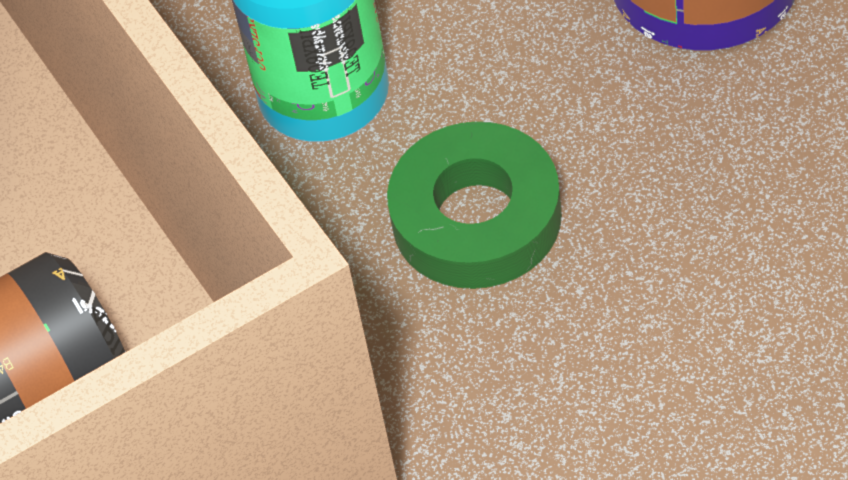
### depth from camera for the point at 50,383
40.1 in

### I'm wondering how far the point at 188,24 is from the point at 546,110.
6.5 in

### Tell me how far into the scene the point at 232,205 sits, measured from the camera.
37.0 in

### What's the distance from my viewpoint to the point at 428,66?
45.1 in

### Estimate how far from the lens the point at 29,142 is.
44.9 in

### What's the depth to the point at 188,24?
46.2 in

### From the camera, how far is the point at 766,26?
44.4 in

